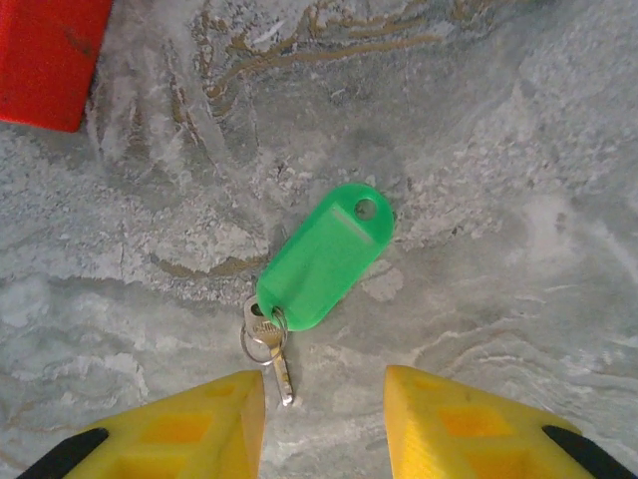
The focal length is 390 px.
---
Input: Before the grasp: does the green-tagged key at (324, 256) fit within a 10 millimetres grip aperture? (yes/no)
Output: No.
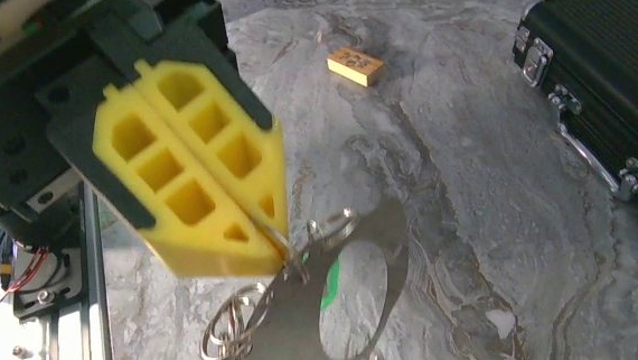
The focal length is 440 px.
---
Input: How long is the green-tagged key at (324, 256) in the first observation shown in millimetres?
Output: 48 millimetres.
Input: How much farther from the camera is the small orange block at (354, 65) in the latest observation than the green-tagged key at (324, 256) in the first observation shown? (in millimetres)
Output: 373 millimetres.
